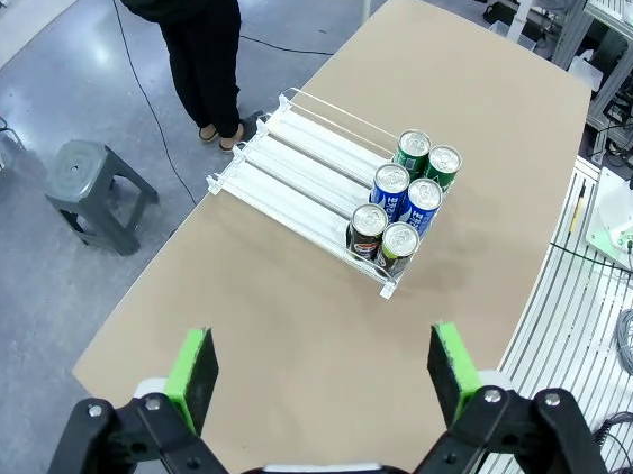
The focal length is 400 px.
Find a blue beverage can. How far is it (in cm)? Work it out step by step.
Location: (390, 187)
Opposite edges: (383, 208), (396, 164)
Span in pixels = √((396 - 383)² + (208 - 164)²) = 46 px
Actual span ≈ 7.0 cm
Distance = focal length · actual span / span in pixels = 400 · 7.0 / 46 = 60.9 cm
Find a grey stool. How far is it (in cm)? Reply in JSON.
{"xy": [86, 167], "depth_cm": 130.7}
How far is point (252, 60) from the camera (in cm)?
212.6
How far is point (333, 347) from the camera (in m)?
0.611
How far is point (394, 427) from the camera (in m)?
0.553
